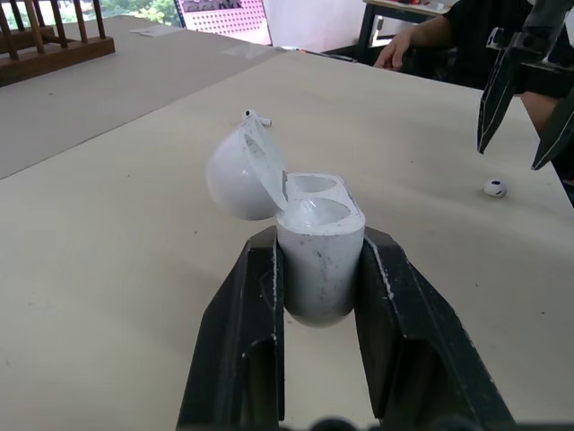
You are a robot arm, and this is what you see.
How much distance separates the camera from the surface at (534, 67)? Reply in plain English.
The picture puts the surface at (534, 67) at a depth of 25.2 cm.

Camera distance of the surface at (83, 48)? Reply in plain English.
The camera sees the surface at (83, 48) at a depth of 44.2 cm.

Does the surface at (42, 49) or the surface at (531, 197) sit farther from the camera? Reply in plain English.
In terms of distance to the camera, between the surface at (42, 49) and the surface at (531, 197) the larger belongs to the surface at (42, 49).

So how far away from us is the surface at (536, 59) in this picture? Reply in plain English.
Relative to the camera, the surface at (536, 59) sits at a depth of 24.8 cm.

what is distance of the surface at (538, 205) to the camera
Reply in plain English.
Looking through the camera, the surface at (538, 205) is about 27.9 cm away.

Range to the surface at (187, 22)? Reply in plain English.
The range from the camera to the surface at (187, 22) is 90.3 cm.

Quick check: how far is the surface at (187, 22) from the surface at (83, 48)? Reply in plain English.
The vector from the surface at (187, 22) to the surface at (83, 48) has a length of 54.2 cm.

